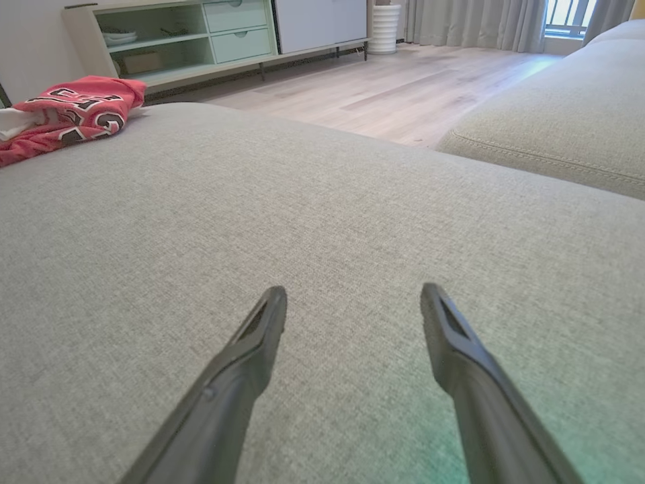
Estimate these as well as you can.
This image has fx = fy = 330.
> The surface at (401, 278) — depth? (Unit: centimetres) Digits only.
14.6
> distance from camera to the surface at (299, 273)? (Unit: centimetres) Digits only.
15.6
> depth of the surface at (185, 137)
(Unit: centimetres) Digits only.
34.9
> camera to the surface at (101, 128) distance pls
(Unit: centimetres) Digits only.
37.0
